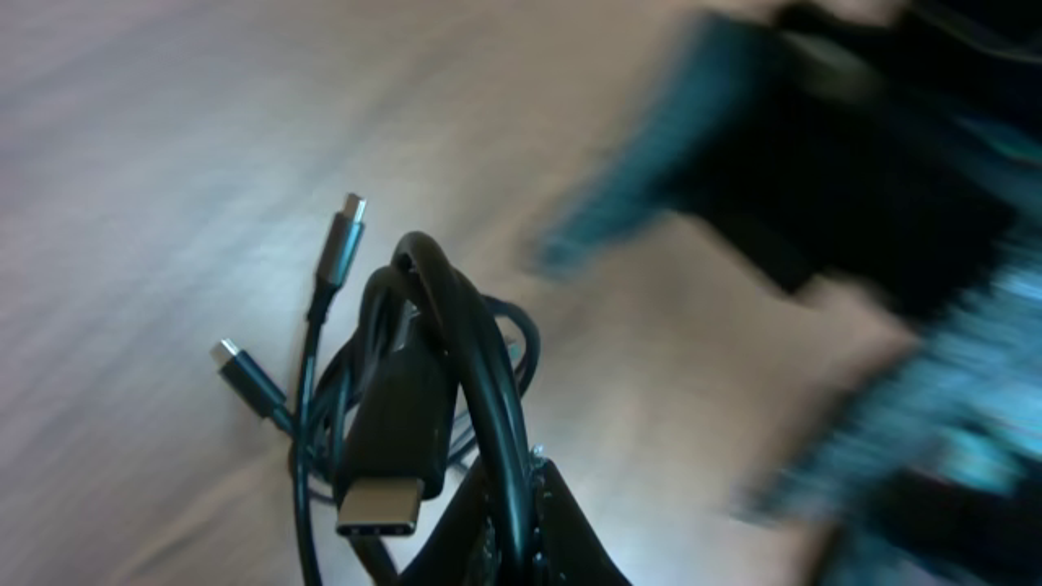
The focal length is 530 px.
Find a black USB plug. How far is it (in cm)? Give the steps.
Pixel: (245, 375)
Edge pixels: (217, 346), (292, 427)
Span in the image = √((292 - 217)² + (427 - 346)²) = 110 px
Physical span ≈ 5.9 cm
Depth = focal length × physical span / span in the image = 530 × 5.9 / 110 = 28.4 cm
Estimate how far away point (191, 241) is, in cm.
28.3
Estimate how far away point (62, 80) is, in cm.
27.1
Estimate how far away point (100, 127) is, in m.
0.274
